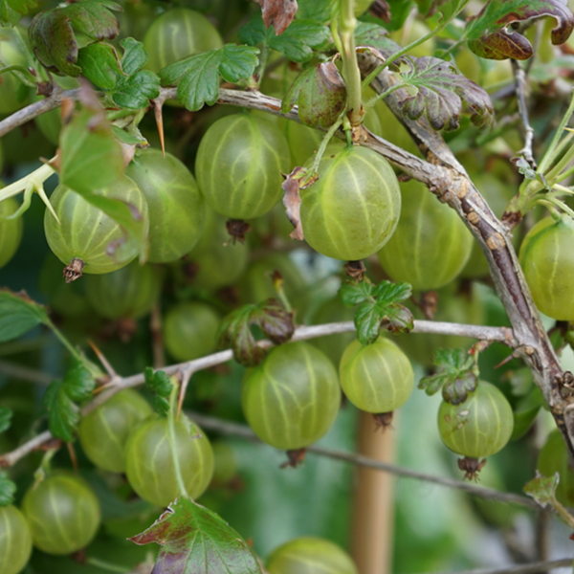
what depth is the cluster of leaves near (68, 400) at Relative to the camera, the cluster of leaves near (68, 400) sits at a depth of 20.1 centimeters.
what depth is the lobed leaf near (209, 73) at Relative to the camera, the lobed leaf near (209, 73) sits at a depth of 17.7 centimeters.
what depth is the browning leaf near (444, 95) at Relative to the camera, the browning leaf near (444, 95) sits at a depth of 17.3 centimeters.
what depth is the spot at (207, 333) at Relative to the camera, the spot at (207, 333) sits at a depth of 25.4 centimeters.
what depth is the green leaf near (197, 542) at Relative to the camera, the green leaf near (197, 542) sits at a depth of 17.7 centimeters.
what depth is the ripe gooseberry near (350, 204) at Relative to the camera, the ripe gooseberry near (350, 204) sits at a depth of 17.1 centimeters.
